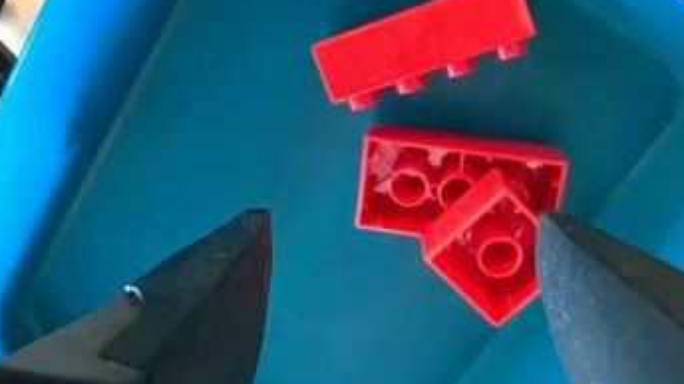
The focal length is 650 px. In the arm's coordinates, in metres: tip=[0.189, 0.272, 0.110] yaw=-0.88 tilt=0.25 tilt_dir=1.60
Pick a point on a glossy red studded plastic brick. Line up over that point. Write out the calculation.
Glossy red studded plastic brick: at (424, 166)
Going straight down, the gripper lands at: (455, 120)
Offset right in the image ~ -0.009 m
Offset up in the image ~ -0.011 m
Image right, in the arm's axes = (cos(yaw), sin(yaw)) = (cos(-0.88), sin(-0.88)) = (0.637, -0.771)
Image up, in the arm's axes = (-sin(yaw), cos(yaw)) = (0.771, 0.637)
Move = offset right * image right + offset up * image up = -0.009 * (0.637, -0.771) + (-0.011) * (0.771, 0.637) = (-0.014, 0.000) m
New position = tip + move = (0.189, 0.272) + (-0.014, 0.000) = (0.175, 0.272) m
Length of the move = sqrt((-0.014)**2 + 0.000**2) = 0.014 m
Lined up before the move (within 0.02 m)? 0.014 < 0.02, so yes
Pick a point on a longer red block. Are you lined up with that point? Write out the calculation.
Longer red block: at (468, 24)
Going straight down, the gripper lands at: (455, 120)
Offset right in the image ~ 0.005 m
Offset up in the image ~ 0.035 m
Image right, in the arm's axes = (cos(yaw), sin(yaw)) = (cos(-0.88), sin(-0.88)) = (0.637, -0.771)
Image up, in the arm's axes = (-sin(yaw), cos(yaw)) = (0.771, 0.637)
Move = offset right * image right + offset up * image up = 0.005 * (0.637, -0.771) + 0.035 * (0.771, 0.637) = (0.030, 0.018) m
New position = tip + move = (0.189, 0.272) + (0.030, 0.018) = (0.219, 0.290) m
Length of the move = sqrt(0.030**2 + 0.018**2) = 0.035 m
Lined up (within 0.02 m)? 0.035 >= 0.02, so no
